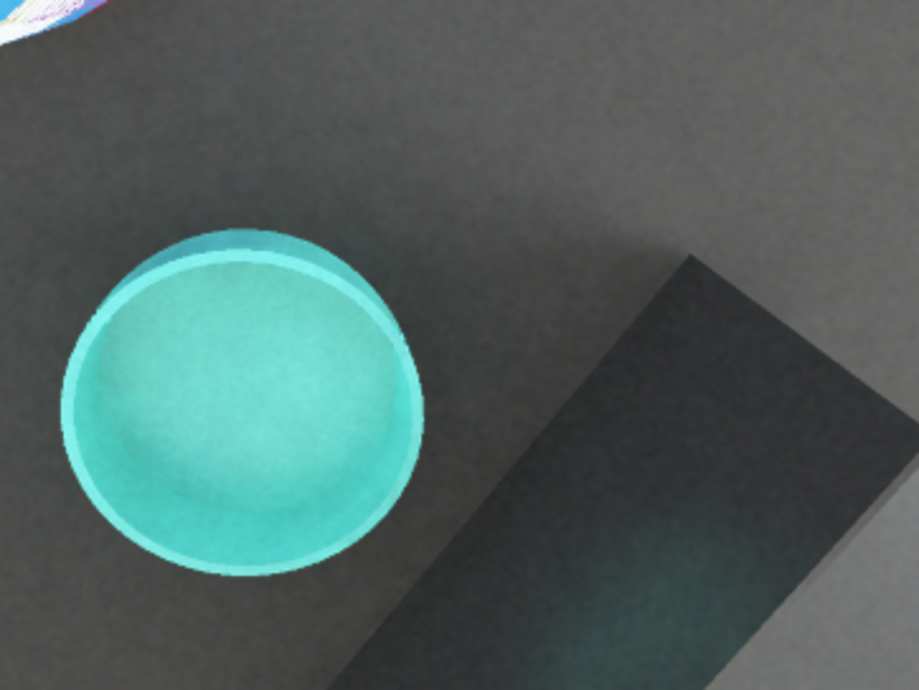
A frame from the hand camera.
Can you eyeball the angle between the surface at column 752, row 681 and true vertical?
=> 90°
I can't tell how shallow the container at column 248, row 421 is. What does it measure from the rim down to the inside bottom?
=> 1.9 cm
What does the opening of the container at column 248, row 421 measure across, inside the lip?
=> 5.2 cm
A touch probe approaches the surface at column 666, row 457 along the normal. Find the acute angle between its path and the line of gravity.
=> 90°
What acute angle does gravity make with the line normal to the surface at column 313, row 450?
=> 0°
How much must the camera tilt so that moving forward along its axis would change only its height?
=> 19°
